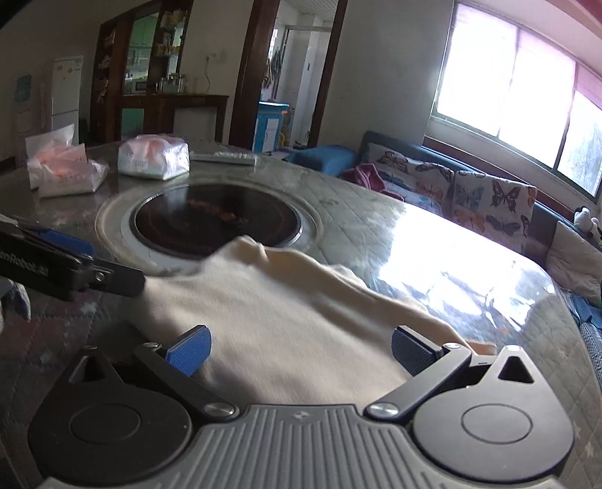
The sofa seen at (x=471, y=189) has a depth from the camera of 1527 millimetres.
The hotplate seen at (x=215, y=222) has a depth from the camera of 356 millimetres.
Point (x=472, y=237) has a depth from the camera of 499 millimetres.
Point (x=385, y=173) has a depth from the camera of 1649 millimetres.
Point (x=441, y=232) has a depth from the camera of 474 millimetres.
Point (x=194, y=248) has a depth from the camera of 297 millimetres.
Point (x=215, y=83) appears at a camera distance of 2200 millimetres.
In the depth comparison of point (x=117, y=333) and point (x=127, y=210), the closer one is point (x=117, y=333).
